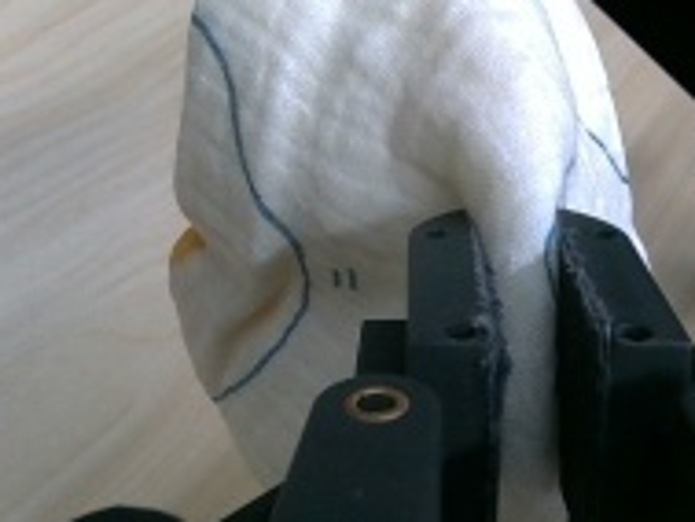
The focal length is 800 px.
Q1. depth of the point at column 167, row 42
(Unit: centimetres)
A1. 29.8 centimetres

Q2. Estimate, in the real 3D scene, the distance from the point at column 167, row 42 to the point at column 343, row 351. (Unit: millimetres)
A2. 201 millimetres

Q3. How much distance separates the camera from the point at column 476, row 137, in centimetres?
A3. 9.4 centimetres

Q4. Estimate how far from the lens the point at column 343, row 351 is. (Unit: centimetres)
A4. 13.2 centimetres

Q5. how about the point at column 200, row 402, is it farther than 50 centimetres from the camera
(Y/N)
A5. N

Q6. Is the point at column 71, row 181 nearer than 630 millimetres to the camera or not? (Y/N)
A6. Y

